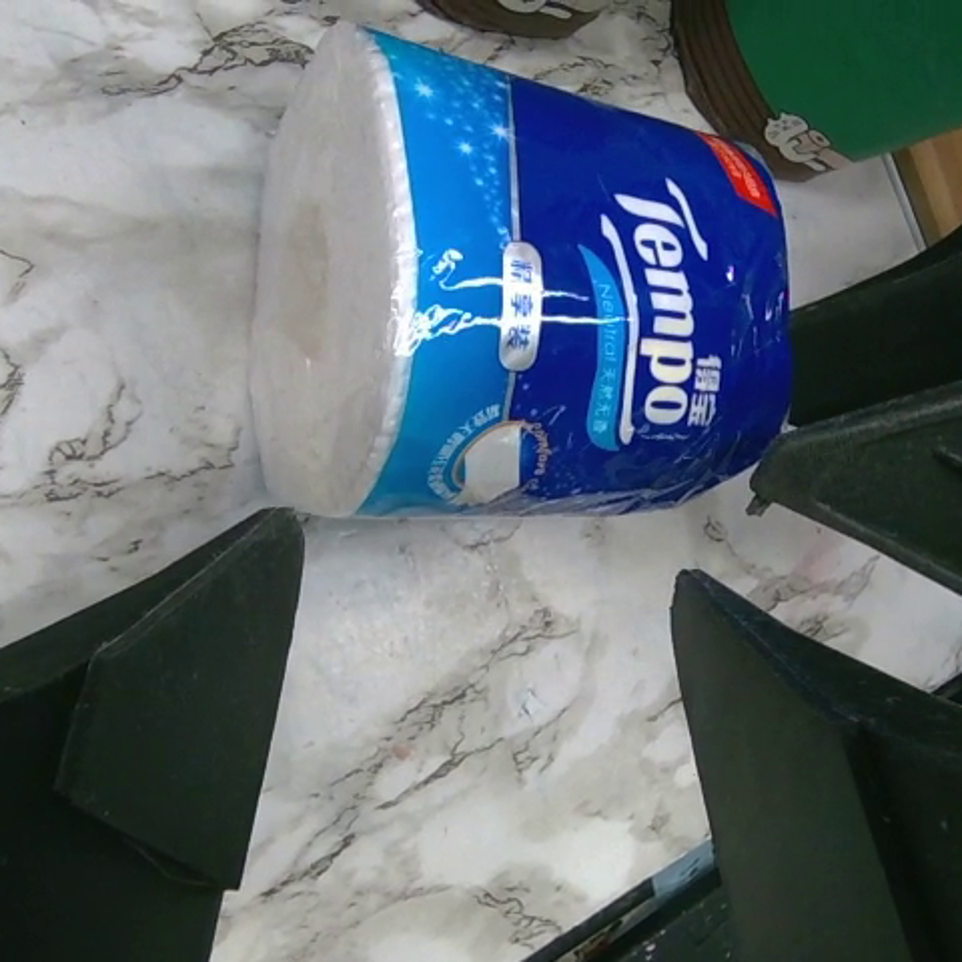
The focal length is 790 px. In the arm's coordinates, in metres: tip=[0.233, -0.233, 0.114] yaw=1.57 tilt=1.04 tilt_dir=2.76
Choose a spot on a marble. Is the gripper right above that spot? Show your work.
Marble: pixel (484, 766)
Spot straight below the gripper: (308, 568)
Gap right in the picture ≈ 0.062 m
Gap up in the picture ≈ -0.068 m
Picture right, in the arm's axes = (cos(yaw), sin(yaw)) = (cos(1.57), sin(1.57)) = (0.001, 1.000)
Picture up, in the arm's axes = (-sin(yaw), cos(yaw)) = (-1.000, 0.001)
Move = gap right · picture right + gap up · picture up = 0.062 · (0.001, 1.000) + (-0.068) · (-1.000, 0.001) = (0.068, 0.062) m
Target = tip + move = (0.233, -0.233) + (0.068, 0.062) = (0.301, -0.171) m
Distance to move = √(0.068² + 0.062²) = 0.092 m
Lined up (within 0.02 m)? 0.092 ≥ 0.02, so no
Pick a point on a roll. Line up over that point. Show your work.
Roll: pixel (459, 289)
Spot straight below the gripper: (308, 568)
Gap right in the picture ≈ -0.009 m (measured in the arm's xy plane; from this camera angle, the point appears right of the landing spot)
Gap up in the picture ≈ 0.054 m
Picture right, in the arm's axes = (cos(yaw), sin(yaw)) = (cos(1.57), sin(1.57)) = (0.001, 1.000)
Picture up, in the arm's axes = (-sin(yaw), cos(yaw)) = (-1.000, 0.001)
Move = gap right · picture right + gap up · picture up = -0.009 · (0.001, 1.000) + 0.054 · (-1.000, 0.001) = (-0.054, -0.009) m
Target = tip + move = (0.233, -0.233) + (-0.054, -0.009) = (0.179, -0.242) m
Distance to move = √((-0.054)² + (-0.009)²) = 0.055 m
Lined up before the move (within 0.02 m)? 0.055 ≥ 0.02, so no
